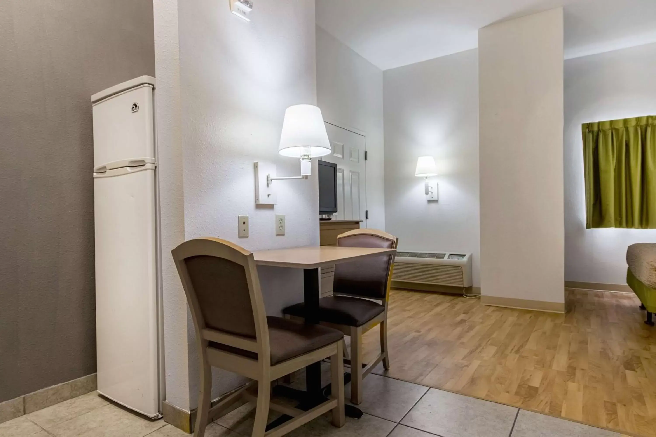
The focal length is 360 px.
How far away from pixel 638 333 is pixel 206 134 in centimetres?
366

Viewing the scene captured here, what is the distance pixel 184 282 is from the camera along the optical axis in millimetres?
1449

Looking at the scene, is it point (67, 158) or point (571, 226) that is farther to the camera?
point (571, 226)

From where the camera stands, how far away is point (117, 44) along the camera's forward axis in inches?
88.7

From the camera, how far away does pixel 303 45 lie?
7.98 feet

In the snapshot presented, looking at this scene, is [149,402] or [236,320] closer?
[236,320]

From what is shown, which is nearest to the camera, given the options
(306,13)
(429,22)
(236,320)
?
(236,320)

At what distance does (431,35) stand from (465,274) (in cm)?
289

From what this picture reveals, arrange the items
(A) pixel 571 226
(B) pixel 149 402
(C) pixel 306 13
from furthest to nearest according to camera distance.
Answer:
1. (A) pixel 571 226
2. (C) pixel 306 13
3. (B) pixel 149 402

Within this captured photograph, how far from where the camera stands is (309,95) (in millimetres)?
2465

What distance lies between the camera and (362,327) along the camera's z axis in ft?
6.27

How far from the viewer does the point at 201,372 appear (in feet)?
4.86

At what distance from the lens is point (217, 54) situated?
1.84 m

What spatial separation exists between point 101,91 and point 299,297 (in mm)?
1691

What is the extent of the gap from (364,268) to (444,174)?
9.97ft

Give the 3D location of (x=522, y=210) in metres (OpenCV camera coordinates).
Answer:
(2.06, -0.09, 3.83)

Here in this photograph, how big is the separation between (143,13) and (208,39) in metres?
0.96

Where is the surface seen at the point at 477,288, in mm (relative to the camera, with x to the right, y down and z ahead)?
(1879, 881, 4566)

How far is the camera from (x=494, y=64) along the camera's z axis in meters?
3.96

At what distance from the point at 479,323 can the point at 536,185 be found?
1.56 meters

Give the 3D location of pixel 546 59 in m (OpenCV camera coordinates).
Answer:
(2.23, -1.62, 3.70)

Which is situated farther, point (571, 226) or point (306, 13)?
point (571, 226)

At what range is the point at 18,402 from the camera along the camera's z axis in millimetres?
1802
